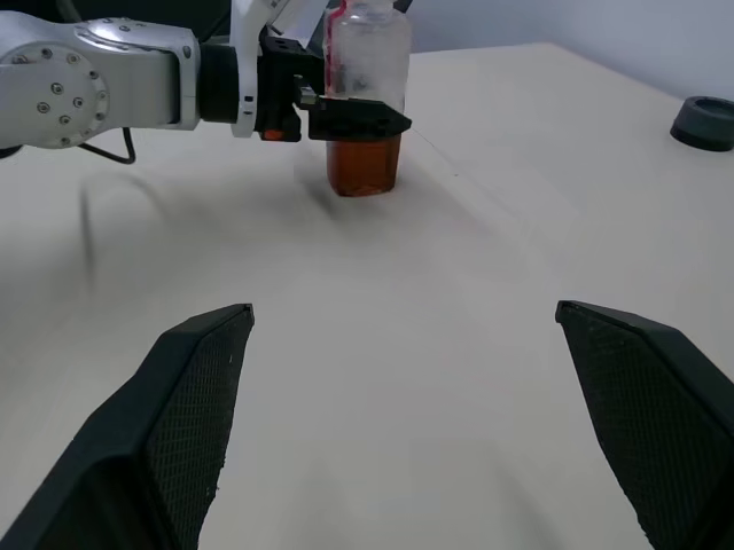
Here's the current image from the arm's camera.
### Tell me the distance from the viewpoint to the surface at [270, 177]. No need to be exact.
423 mm

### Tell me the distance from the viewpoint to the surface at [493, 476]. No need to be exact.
215 mm

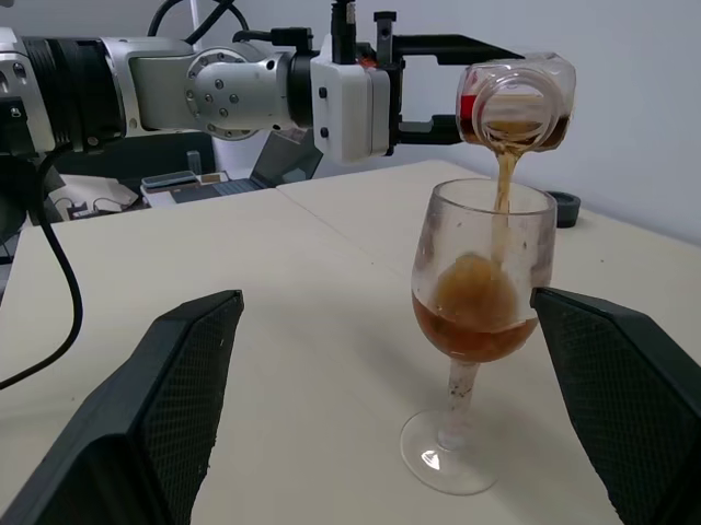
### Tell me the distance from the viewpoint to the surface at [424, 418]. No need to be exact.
306 mm

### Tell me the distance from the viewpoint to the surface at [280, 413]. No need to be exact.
312 mm

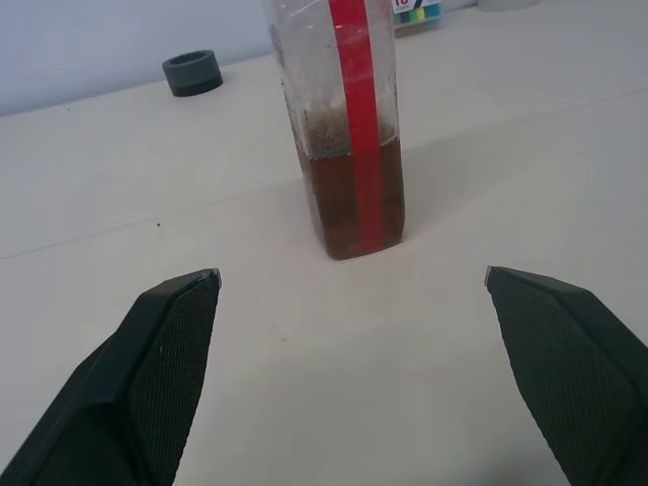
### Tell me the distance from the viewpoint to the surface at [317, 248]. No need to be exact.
226 mm

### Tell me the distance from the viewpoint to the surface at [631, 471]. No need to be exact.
60 mm

